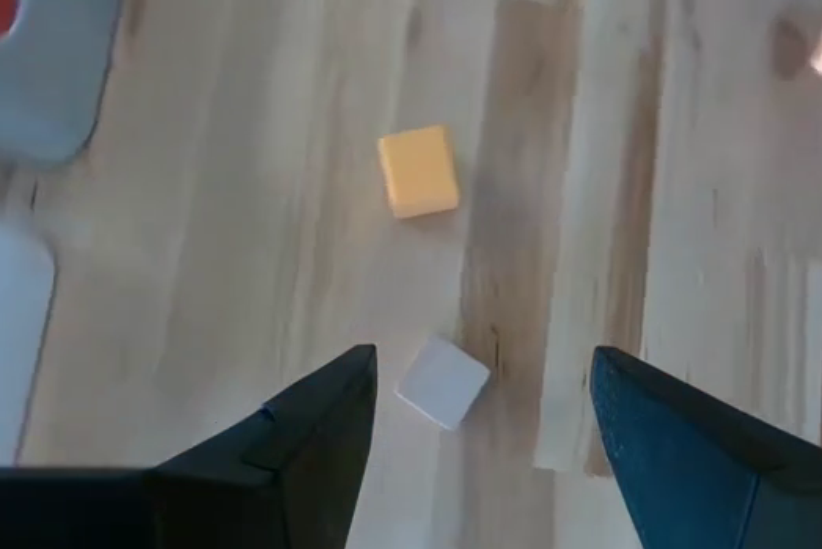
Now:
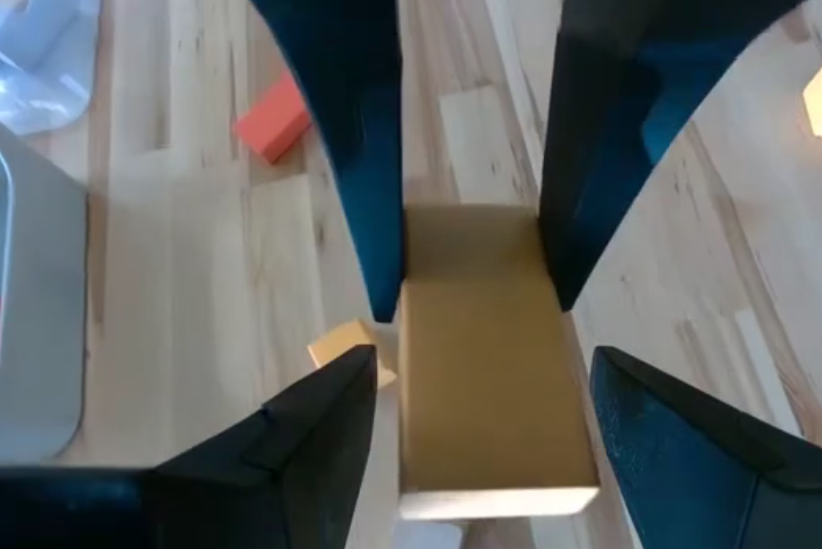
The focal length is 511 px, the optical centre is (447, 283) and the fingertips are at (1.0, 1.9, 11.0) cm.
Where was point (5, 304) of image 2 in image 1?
out of view
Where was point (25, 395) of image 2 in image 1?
[38, 78]
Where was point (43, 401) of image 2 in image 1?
[55, 96]
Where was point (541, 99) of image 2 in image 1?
out of view
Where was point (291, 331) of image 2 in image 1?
[355, 121]
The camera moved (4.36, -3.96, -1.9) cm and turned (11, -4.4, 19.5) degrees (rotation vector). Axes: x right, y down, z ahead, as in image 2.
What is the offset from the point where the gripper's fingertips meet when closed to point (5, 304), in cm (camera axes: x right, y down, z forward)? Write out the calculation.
In image 1: out of view, so can't triangulate
Estimated depth ≈ 24.2 cm
Right of the camera ≈ -21.2 cm
Down from the camera ≈ 1.0 cm
Offset = (right, down, depth) - fingertips = (-21.2, 1.0, 24.2) - (1.0, 1.9, 11.0) = (-22.2, -0.9, 13.2) cm
Between the fingers? no
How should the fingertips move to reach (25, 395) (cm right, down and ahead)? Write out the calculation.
In image 1: (38, 78)
Lens distortion: small
Corrected for the turn = (38, 78) rotated by (-11, 4.4, -19.5) degrees = (85, 318)
Disparity in y = 318 - 395 = -77 px
Pixels from centre = 318 - 283 = 35 px
Depth = (focal length · move down - pixels from centre · move ahead) / disparity = (511 · (-3.96) - 35 · (-1.9)) / (-77) = (-2023.56 - (-66.5)) / (-77) = -1957.06 / (-77) = 25.4 cm
Right of the camera ≈ -21.3 cm
Down from the camera ≈ 5.6 cm
Offset = (right, down, depth) - fingertips = (-21.3, 5.6, 25.4) - (1.0, 1.9, 11.0) = (-22.3, 3.7, 14.4) cm
Between the fingers? no
